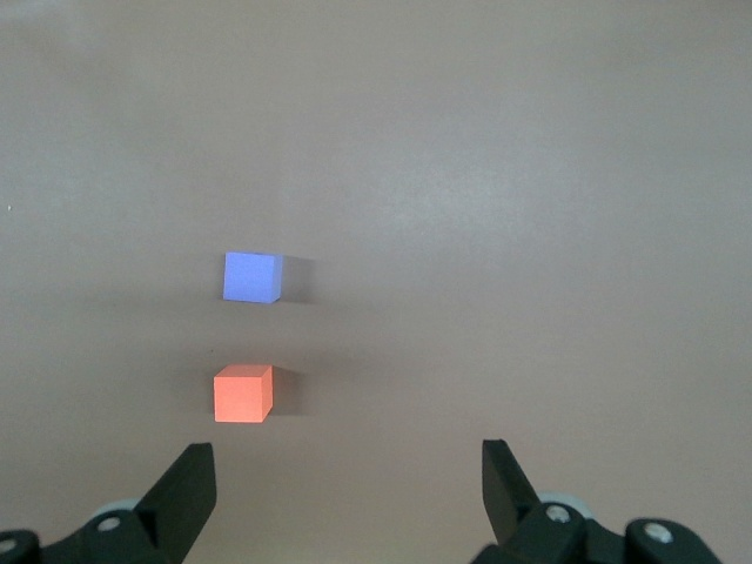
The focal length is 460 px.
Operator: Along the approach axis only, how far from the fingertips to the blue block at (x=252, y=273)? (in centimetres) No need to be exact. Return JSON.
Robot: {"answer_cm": 40}
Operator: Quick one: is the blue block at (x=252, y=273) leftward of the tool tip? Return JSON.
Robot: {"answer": true}
